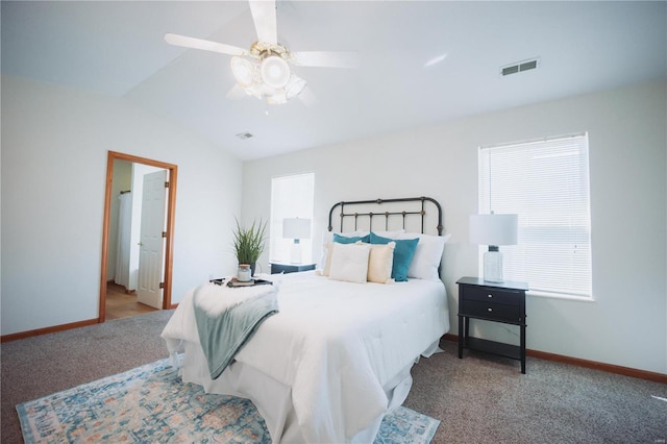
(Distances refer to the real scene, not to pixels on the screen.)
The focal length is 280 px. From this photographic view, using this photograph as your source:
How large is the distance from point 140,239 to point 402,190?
464cm

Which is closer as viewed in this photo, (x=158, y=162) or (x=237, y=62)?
(x=237, y=62)

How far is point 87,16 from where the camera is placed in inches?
93.9

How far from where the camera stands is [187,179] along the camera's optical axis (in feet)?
15.2

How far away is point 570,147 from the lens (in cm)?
277

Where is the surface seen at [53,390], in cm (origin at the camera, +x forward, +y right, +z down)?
(208, -204, 123)

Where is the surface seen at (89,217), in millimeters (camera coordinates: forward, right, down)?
(3555, -3051, -59)

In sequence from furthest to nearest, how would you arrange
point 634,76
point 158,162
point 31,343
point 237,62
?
point 158,162 → point 31,343 → point 634,76 → point 237,62

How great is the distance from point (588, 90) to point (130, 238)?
707cm

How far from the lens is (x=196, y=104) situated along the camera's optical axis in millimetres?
3908

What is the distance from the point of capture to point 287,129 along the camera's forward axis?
4148 mm

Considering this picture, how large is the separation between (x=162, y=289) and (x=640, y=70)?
19.7 feet

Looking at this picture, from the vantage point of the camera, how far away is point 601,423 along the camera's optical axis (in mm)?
1803

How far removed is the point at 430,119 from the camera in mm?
3375

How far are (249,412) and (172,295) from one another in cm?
322

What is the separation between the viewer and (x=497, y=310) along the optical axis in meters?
2.57

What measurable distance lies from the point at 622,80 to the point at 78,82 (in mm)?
5581

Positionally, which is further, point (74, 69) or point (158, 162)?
point (158, 162)

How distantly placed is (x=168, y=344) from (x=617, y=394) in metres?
3.49

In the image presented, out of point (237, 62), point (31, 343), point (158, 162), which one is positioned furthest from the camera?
point (158, 162)

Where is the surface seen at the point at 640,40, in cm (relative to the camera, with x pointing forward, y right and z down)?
(210, 226, -134)

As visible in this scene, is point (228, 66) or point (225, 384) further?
point (228, 66)

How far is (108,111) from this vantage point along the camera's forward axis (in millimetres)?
3730
